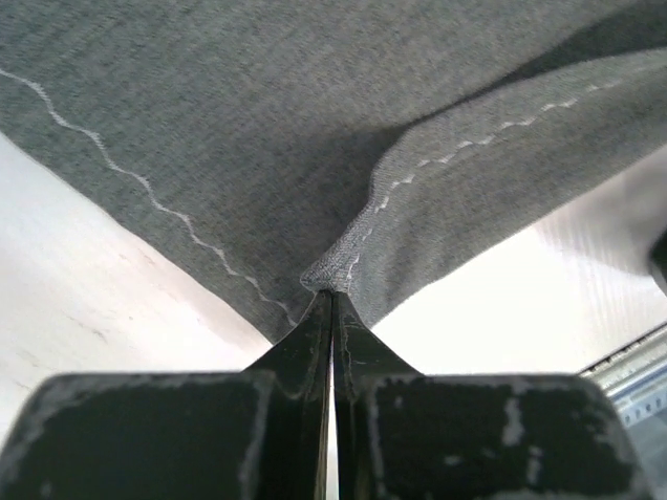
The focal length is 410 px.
The point at (126,340) — depth, in m? Tell me briefly.
It's 0.207 m away.
depth from camera for the point at (393,299)
Use m. Tell me briefly.
I'd estimate 0.226 m.
How far away does the point at (253,149) sit from the point where this was shot, in m? Tell me briefly.
I'd estimate 0.172 m.
how far away is the point at (126,340) from the point at (393,299)
Use m. Tell me briefly.
Straight line: 0.141 m.
